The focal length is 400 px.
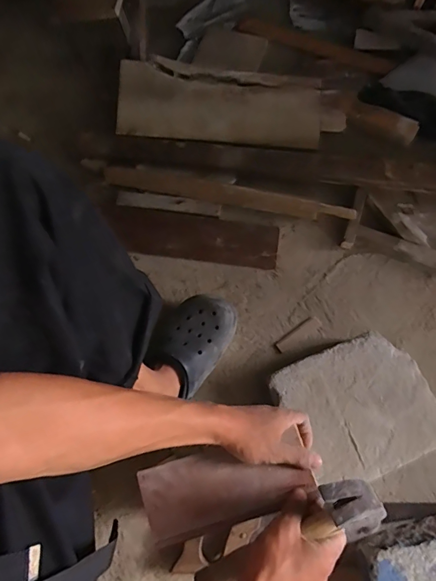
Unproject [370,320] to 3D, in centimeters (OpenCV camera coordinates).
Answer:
(28.4, 5.5, 74.4)

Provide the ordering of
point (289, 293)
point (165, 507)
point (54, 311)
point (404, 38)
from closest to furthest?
point (54, 311), point (165, 507), point (289, 293), point (404, 38)

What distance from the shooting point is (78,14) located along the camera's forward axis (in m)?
0.750

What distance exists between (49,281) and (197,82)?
25.95 inches

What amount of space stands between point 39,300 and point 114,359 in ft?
0.591

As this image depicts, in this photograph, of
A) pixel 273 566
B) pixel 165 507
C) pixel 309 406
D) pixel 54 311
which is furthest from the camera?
pixel 309 406

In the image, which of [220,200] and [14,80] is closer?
[220,200]

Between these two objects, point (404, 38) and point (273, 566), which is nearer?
point (273, 566)

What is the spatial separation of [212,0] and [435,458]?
1.110 meters

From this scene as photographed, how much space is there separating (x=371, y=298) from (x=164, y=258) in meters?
0.404

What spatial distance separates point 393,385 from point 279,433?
0.261 metres

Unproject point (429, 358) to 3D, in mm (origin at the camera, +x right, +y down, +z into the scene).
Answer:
(376, 121, 712)

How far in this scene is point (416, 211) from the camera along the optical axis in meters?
0.800

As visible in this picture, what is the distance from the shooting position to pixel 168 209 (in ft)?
2.592

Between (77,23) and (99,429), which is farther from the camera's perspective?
(77,23)

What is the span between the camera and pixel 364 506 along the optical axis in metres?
0.382

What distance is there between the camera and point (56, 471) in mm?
313

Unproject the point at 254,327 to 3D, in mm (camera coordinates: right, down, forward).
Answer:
(67, 68, 739)

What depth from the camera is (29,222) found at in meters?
0.290

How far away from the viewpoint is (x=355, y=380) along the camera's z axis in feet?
2.100

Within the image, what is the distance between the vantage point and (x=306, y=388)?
0.637 m

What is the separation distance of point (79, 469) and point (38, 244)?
18.5cm

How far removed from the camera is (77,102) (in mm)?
917
